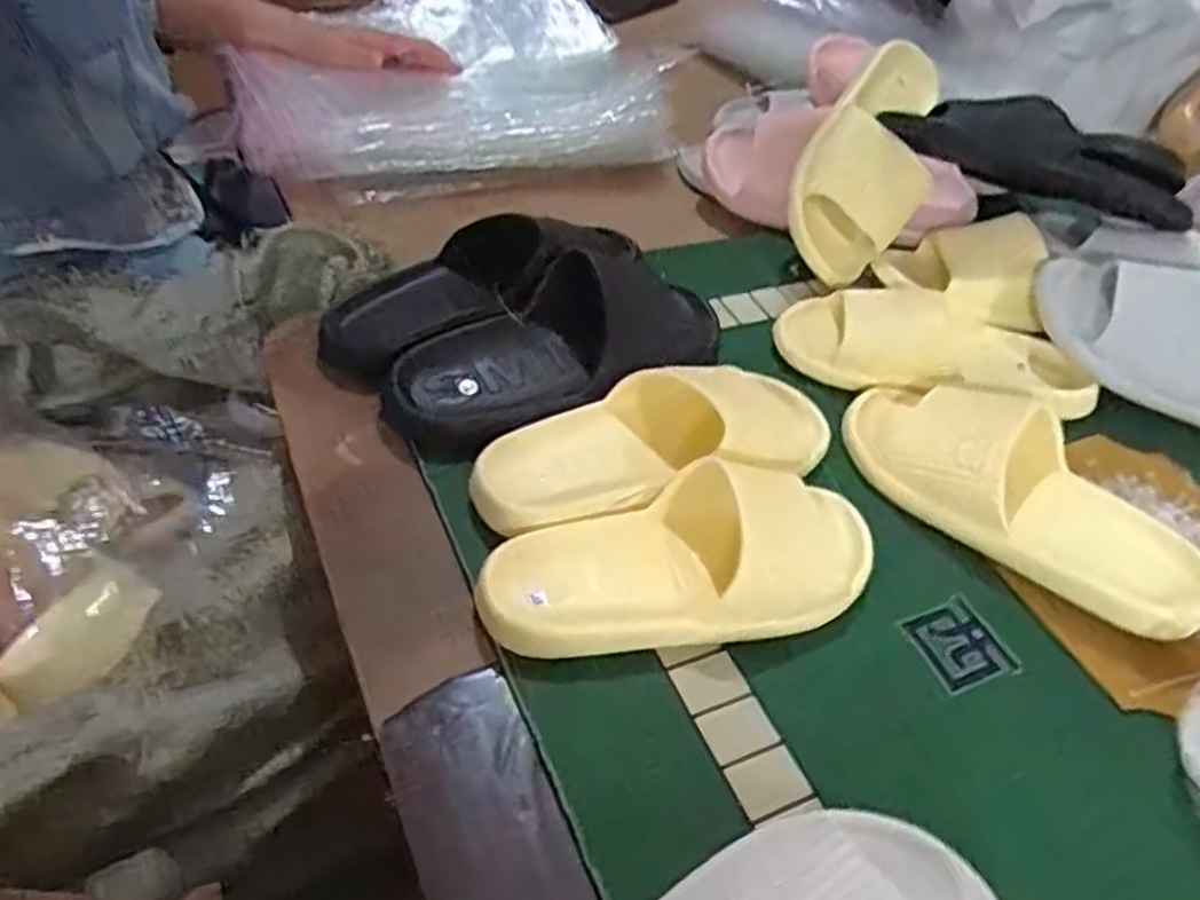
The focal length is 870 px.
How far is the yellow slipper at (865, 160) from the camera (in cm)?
79.2
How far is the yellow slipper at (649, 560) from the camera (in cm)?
51.1
